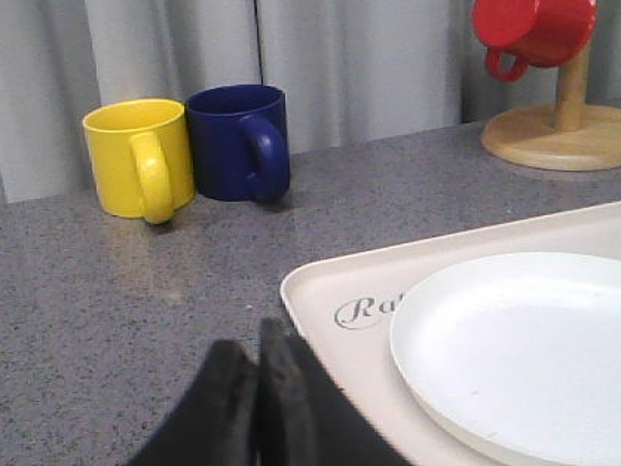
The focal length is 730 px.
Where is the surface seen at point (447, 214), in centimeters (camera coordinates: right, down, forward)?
(10.7, -1.5, 58.3)

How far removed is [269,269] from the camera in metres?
0.53

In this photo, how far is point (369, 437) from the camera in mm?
86

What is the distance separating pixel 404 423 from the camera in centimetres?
37.8

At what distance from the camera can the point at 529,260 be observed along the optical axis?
1.564ft

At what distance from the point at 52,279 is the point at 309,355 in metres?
0.47

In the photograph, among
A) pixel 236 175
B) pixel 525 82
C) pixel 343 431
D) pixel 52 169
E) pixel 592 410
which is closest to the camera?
pixel 343 431

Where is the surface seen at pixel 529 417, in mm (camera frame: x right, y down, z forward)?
(108, 91, 373)

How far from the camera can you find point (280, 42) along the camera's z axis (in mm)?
666

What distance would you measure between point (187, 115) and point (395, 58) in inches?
8.62

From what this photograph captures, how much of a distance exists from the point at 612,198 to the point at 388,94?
9.37 inches

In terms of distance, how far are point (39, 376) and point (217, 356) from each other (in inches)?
14.28

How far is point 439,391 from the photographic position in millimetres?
396

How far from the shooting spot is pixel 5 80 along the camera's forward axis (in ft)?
2.05

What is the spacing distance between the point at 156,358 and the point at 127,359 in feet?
0.06

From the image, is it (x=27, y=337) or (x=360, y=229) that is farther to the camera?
(x=360, y=229)

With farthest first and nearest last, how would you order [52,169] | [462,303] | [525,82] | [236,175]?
[525,82]
[52,169]
[236,175]
[462,303]

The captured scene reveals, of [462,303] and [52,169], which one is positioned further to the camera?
[52,169]

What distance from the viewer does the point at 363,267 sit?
1.684 ft

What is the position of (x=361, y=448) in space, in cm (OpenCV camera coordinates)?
(0.6, 2.4, 8.3)

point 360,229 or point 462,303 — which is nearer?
point 462,303

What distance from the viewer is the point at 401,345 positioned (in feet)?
1.36

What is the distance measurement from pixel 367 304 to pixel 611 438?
0.16 m
